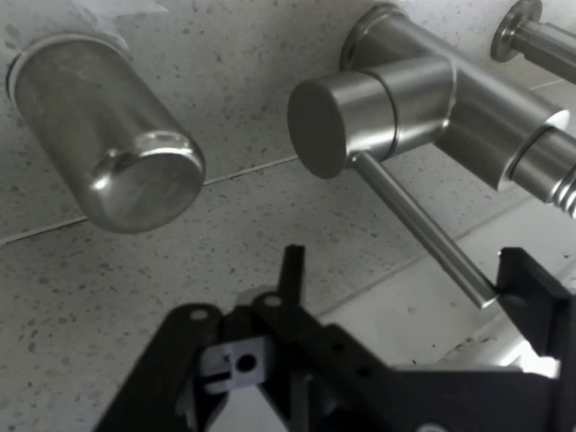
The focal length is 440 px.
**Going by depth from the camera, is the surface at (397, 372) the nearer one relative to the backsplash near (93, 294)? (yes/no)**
yes

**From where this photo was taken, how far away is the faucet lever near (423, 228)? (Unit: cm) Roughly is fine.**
16cm

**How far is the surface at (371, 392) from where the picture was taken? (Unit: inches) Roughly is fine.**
3in

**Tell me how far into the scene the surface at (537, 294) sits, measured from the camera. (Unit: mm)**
131mm

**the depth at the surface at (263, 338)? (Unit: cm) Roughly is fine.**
11cm

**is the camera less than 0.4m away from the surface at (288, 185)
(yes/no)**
yes

